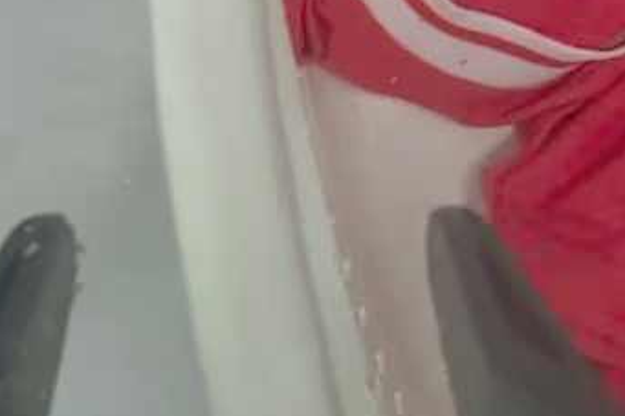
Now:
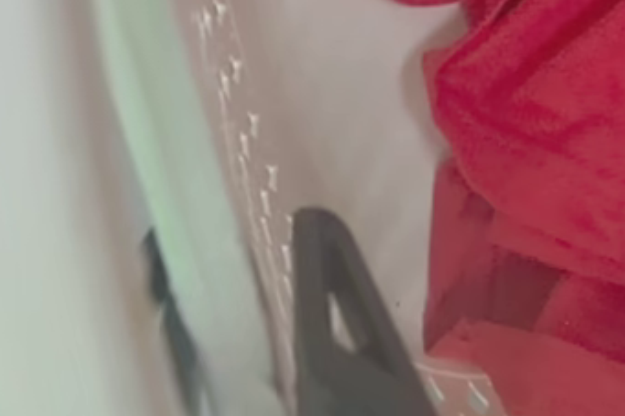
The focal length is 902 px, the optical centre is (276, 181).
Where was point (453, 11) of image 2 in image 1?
[508, 132]
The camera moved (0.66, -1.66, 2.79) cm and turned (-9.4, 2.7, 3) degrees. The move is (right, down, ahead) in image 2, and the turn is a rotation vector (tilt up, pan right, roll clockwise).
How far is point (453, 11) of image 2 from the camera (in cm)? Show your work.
Same point in image 1: (508, 132)
Lens distortion: small
Without the rotation = (508, 132) rotated by (9.4, -2.7, -3) degrees = (461, -29)
Parallax in y = -29 - 11 = -40 px
Pixels from centre = -29 - 181 = -210 px
Depth = (focal length · move down - pixels from centre · move ahead) / parallax = (902 · (-1.66) - (-210) · 2.79) / (-40) = (-1497.32 - (-585.9)) / (-40) = -911.42 / (-40) = 22.8 cm
